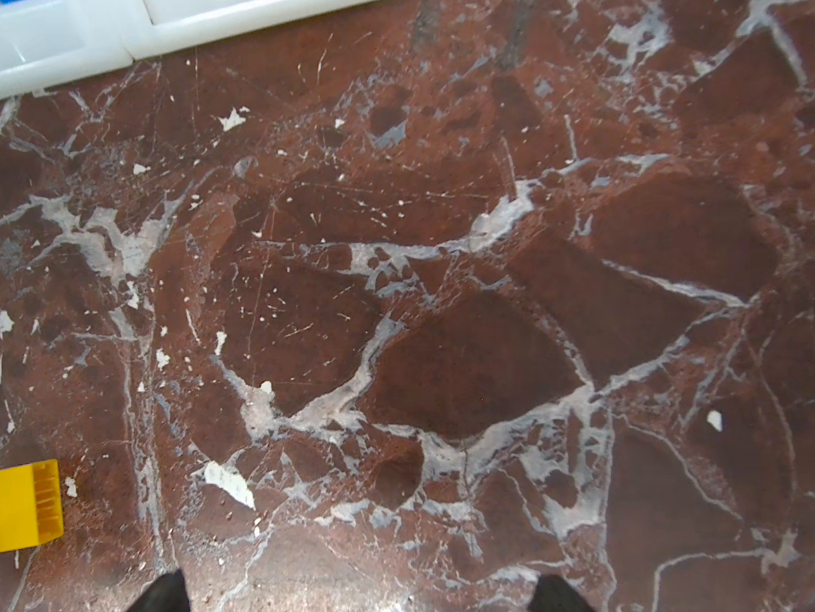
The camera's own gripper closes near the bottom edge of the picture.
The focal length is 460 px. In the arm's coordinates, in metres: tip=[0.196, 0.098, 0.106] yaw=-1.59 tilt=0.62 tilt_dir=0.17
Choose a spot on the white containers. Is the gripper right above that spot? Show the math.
White containers: at (2, 57)
Where the gripper would land: (382, 494)
Offset right in the picture ≈ -0.154 m
Offset up in the picture ≈ 0.172 m
Picture right, in the arm's axes = (cos(yaw), sin(yaw)) = (cos(-1.59), sin(-1.59)) = (-0.019, -1.000)
Picture up, in the arm's axes = (-sin(yaw), cos(yaw)) = (1.000, -0.019)
Move = offset right × picture right + offset up × picture up = -0.154 × (-0.019, -1.000) + 0.172 × (1.000, -0.019) = (0.175, 0.151) m
New position = tip + move = (0.196, 0.098) + (0.175, 0.151) = (0.371, 0.249) m
Distance to move = √(0.175² + 0.151²) = 0.231 m
Lined up (within 0.02 m)? 0.231 ≥ 0.02, so no
